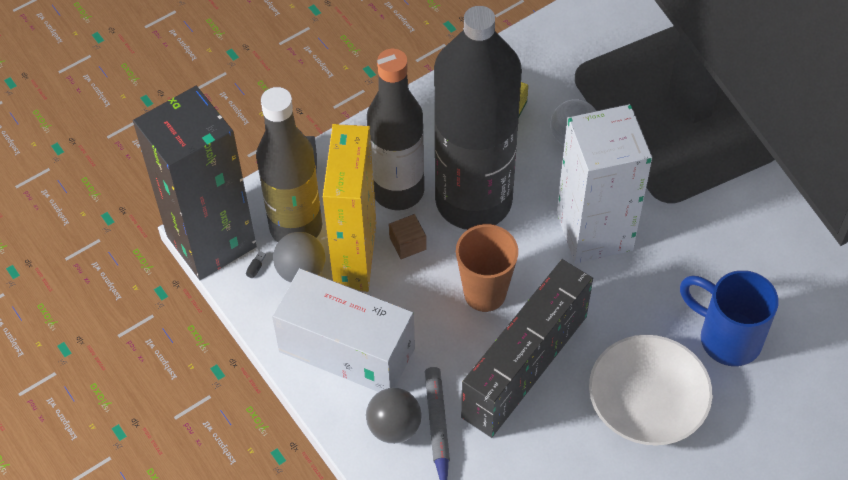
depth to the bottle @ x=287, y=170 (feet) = 5
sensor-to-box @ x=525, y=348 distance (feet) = 5
